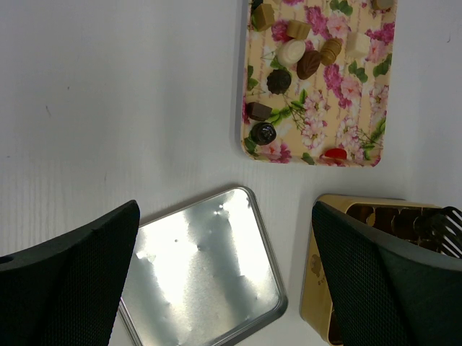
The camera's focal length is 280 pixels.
If the gripper's shell got scuffed by the dark round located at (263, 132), which side, right or left in the camera's view, would the scuff most likely be on?
right
Would shoving the tray located at (336, 108) rightward bring it closer to the middle of the picture?
no
